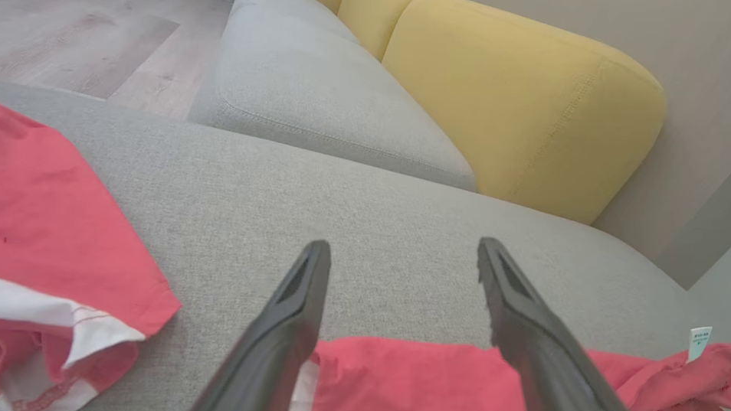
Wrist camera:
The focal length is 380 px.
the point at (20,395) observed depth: 0.149 m.
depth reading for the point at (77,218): 0.220 m.
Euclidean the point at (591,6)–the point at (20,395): 1.338 m.
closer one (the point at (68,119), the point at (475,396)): The point at (475,396).
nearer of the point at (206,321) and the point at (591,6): The point at (206,321).
